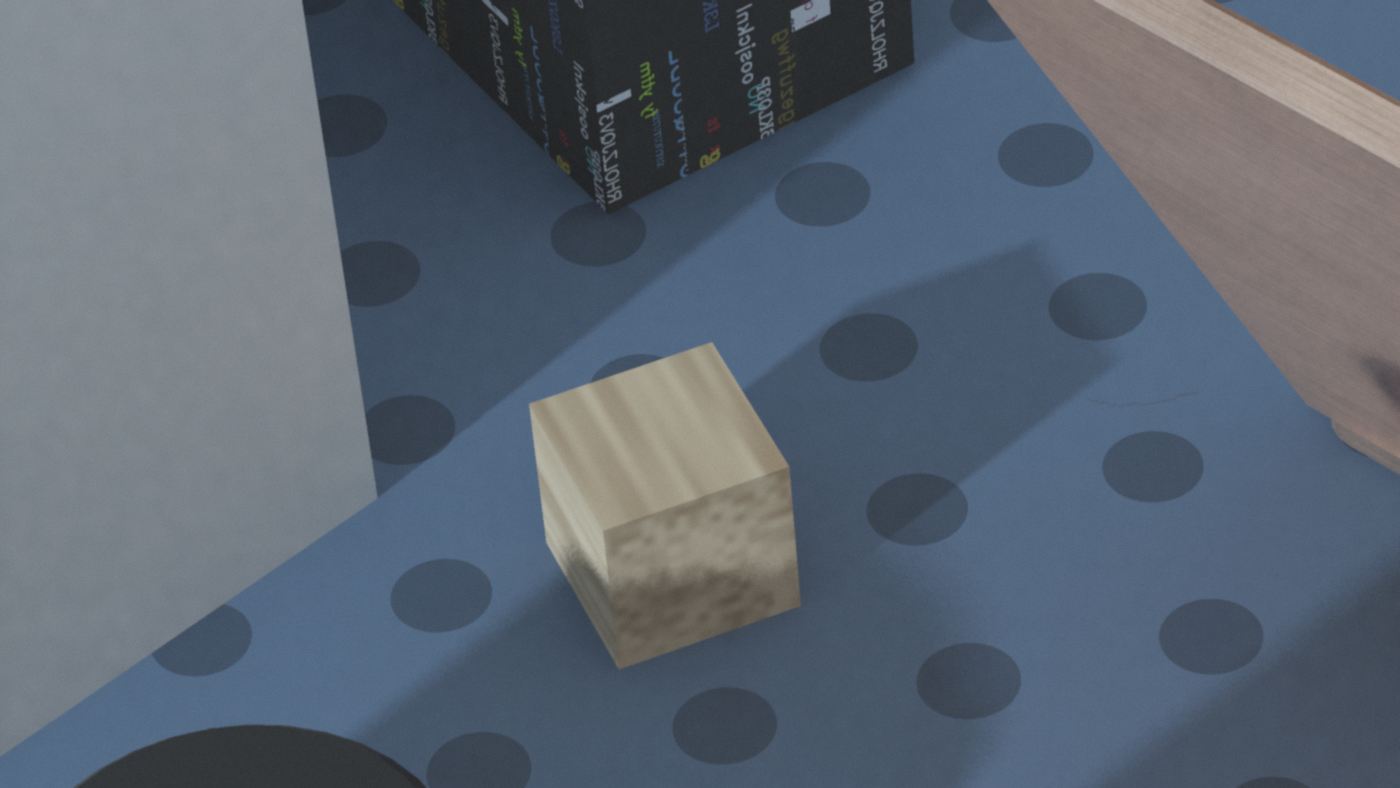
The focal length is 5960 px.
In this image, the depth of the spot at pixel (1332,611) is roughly 97.2 cm.
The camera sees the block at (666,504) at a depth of 95.4 cm.
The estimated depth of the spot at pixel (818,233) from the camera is 104.6 cm.
